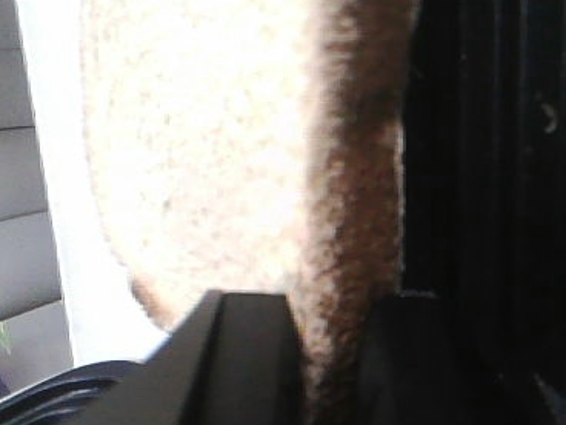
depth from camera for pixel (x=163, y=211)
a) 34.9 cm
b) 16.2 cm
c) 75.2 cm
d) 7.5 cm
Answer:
b
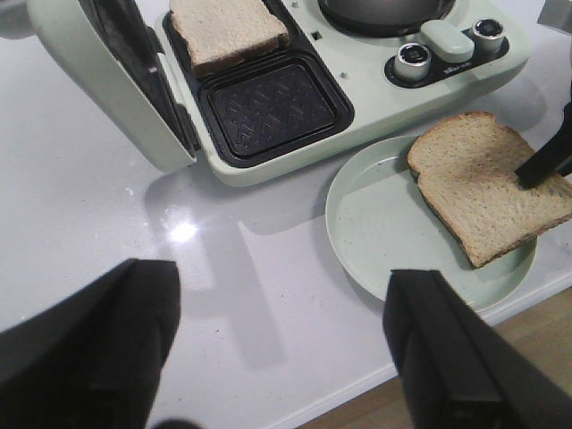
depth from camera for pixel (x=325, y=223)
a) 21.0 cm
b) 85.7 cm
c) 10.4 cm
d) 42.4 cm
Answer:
d
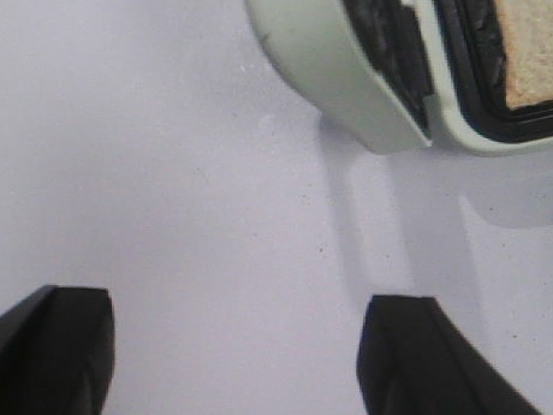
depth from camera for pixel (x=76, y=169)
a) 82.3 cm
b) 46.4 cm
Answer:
b
